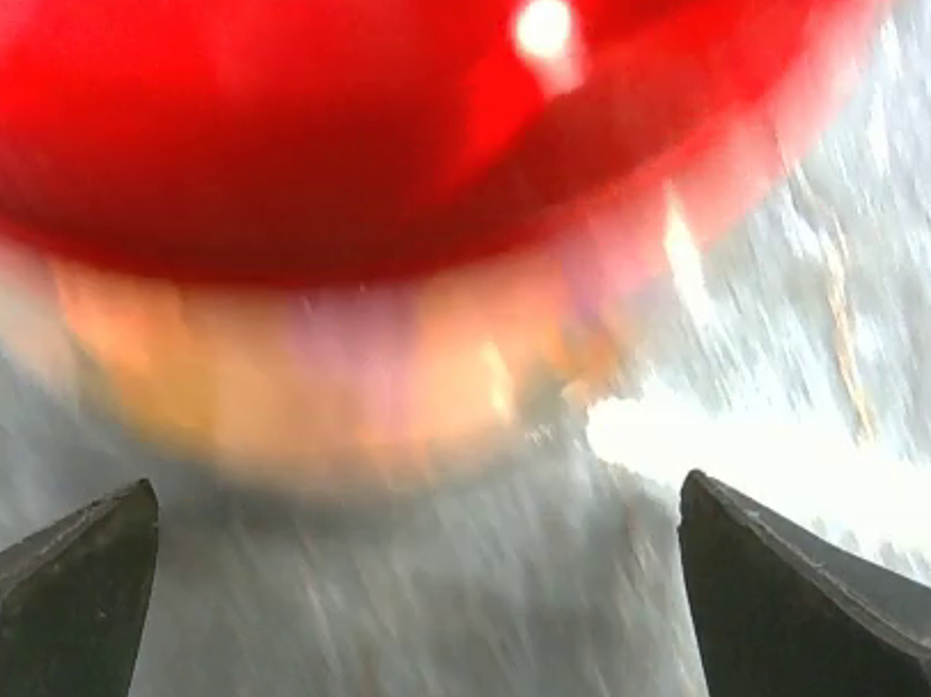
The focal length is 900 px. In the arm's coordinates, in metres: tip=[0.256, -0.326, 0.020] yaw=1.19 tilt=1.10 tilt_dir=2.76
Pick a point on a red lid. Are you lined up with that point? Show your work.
Red lid: at (285, 60)
Where the gripper would land if it went straight down: (418, 506)
Gap right in the picture ~ -0.026 m
Gap up in the picture ~ 0.083 m
Picture right, in the arm's axes = (cos(yaw), sin(yaw)) = (cos(1.19), sin(1.19)) = (0.372, 0.928)
Picture up, in the arm's axes = (-sin(yaw), cos(yaw)) = (-0.928, 0.372)
Move = gap right * picture right + gap up * picture up = -0.026 * (0.372, 0.928) + 0.083 * (-0.928, 0.372) = (-0.087, 0.007) m
Goal = tip + move = (0.256, -0.326) + (-0.087, 0.007) = (0.169, -0.319) m
Distance to move = sqrt((-0.087)**2 + 0.007**2) = 0.087 m
Lined up (within 0.02 m)? 0.087 >= 0.02, so no
